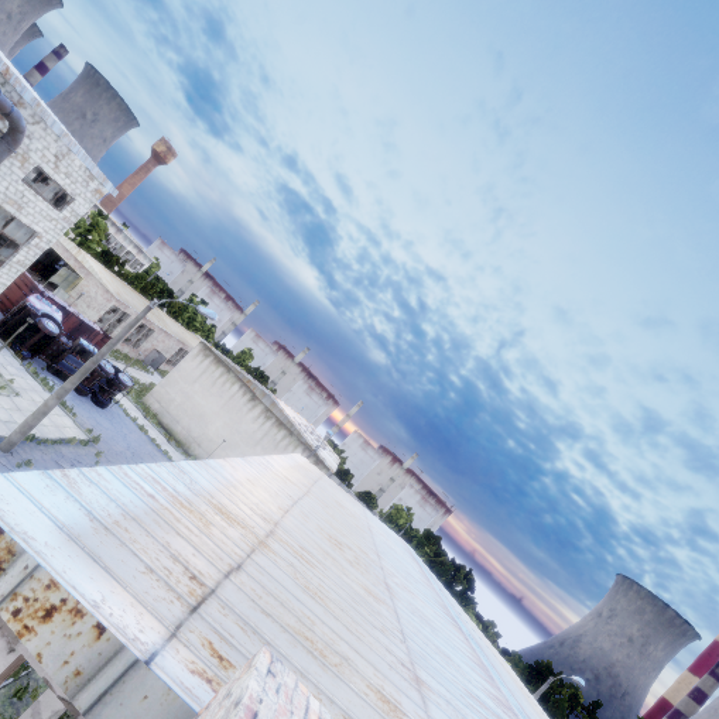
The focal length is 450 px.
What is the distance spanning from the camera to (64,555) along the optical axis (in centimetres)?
259

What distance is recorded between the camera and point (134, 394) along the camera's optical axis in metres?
39.8

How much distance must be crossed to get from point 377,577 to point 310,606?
4.81 metres

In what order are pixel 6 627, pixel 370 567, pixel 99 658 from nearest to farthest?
pixel 99 658, pixel 6 627, pixel 370 567

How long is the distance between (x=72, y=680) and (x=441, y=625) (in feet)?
30.0

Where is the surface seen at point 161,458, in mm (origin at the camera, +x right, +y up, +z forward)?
(-14905, -7474, 32112)

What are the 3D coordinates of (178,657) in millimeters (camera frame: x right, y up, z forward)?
(-1116, -1834, 2544)

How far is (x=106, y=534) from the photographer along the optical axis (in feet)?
10.3

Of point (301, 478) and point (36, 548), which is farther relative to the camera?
point (301, 478)

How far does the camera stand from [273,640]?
3.59 m

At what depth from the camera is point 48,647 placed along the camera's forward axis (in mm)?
2286

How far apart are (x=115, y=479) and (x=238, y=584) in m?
1.55

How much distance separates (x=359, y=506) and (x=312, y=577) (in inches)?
616

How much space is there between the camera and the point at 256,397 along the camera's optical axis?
39.4m

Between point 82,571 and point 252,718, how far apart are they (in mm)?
1559

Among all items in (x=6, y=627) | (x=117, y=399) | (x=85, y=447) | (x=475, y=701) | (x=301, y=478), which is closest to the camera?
(x=6, y=627)

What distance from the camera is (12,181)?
19.5m

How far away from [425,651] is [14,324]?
2989 cm

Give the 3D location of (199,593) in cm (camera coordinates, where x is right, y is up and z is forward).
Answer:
(-129, -189, 339)

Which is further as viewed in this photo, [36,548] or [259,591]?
[259,591]

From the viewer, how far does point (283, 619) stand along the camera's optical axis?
13.4 ft

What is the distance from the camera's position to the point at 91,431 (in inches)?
997

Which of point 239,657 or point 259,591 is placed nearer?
point 239,657
